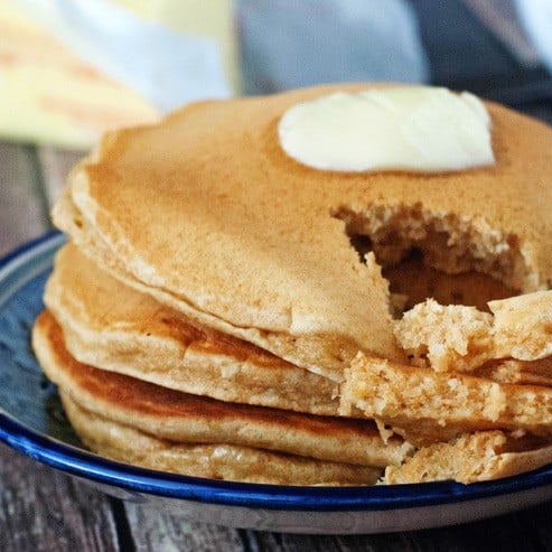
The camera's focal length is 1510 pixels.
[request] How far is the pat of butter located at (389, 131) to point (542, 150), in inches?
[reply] about 1.6 in
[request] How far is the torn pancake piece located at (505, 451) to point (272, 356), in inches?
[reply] about 1.9 in
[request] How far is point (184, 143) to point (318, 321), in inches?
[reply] about 2.9 in
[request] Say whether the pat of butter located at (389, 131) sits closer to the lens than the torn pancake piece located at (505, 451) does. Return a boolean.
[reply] false
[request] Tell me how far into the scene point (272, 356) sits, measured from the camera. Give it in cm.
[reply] about 29.1 cm
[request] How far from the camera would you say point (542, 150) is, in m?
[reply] about 0.347 m
